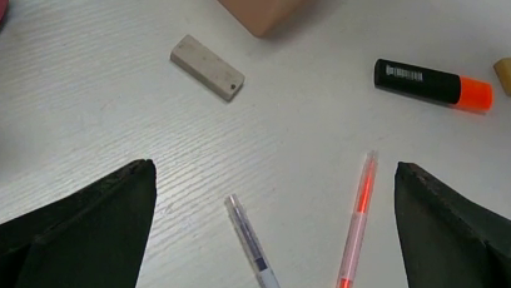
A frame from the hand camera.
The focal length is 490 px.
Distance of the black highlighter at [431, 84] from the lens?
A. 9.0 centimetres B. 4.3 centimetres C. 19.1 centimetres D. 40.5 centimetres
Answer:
D
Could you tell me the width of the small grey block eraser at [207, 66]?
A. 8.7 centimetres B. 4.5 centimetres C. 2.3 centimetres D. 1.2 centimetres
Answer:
C
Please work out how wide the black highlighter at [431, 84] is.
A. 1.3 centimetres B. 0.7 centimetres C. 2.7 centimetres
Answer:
C
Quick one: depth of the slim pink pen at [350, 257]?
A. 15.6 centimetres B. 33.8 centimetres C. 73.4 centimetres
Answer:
B
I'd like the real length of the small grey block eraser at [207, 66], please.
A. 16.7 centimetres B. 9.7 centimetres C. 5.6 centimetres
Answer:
C
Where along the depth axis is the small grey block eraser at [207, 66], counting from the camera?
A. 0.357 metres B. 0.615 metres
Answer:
A
